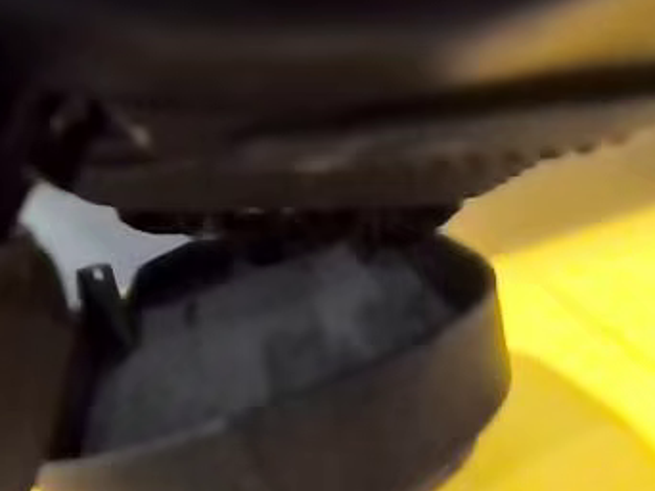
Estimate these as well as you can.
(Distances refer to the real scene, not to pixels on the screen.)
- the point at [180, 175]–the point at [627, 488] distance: 0.123 m
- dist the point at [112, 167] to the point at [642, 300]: 0.201 m
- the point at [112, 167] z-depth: 0.064 m
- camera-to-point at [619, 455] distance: 0.143 m
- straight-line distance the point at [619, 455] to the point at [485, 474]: 0.031 m
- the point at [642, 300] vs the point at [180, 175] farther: The point at [642, 300]
